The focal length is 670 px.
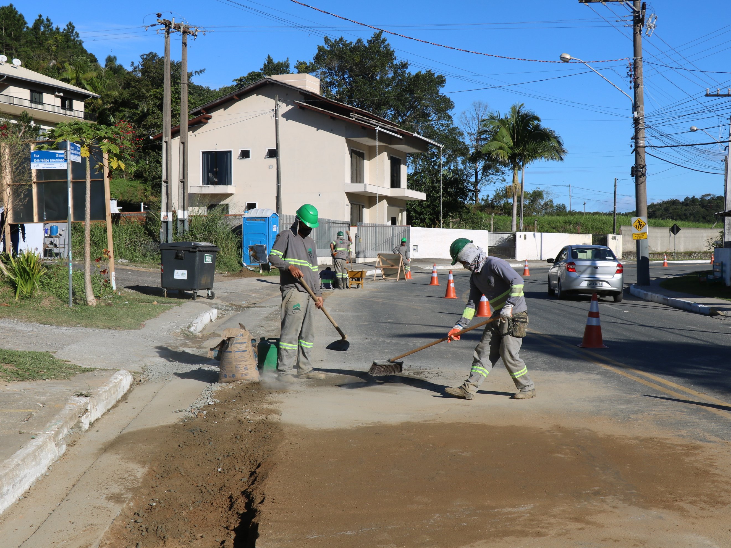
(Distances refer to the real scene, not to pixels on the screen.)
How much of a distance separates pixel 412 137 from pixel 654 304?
77.1 feet

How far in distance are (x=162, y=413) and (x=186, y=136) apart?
1927 cm

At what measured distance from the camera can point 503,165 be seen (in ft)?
165

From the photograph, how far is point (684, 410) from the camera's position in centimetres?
623

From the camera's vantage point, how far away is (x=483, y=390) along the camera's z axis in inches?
283

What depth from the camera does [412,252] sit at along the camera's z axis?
39.3 m

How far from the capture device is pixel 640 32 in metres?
24.2

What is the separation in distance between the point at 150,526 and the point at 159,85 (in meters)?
47.7

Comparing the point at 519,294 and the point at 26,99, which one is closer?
the point at 519,294

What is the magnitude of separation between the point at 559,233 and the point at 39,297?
48.6 meters

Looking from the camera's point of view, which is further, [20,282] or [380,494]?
[20,282]

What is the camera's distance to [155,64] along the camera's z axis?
157 feet

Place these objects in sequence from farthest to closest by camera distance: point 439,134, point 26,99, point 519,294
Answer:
1. point 439,134
2. point 26,99
3. point 519,294

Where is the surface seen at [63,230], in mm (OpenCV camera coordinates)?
(-10005, -1445, 22152)

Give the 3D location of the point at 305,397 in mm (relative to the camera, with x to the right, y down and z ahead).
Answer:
(-606, 1244, 6740)

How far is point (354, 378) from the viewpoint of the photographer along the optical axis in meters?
7.71

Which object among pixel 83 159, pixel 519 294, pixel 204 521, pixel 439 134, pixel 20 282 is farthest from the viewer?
pixel 439 134

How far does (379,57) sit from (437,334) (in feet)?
153

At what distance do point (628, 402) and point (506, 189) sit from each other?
4910 cm

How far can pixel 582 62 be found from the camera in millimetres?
23635

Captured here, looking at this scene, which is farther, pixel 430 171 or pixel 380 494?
pixel 430 171

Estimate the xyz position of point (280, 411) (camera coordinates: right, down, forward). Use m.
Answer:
(-0.78, 1.26, 6.11)

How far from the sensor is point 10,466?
162 inches
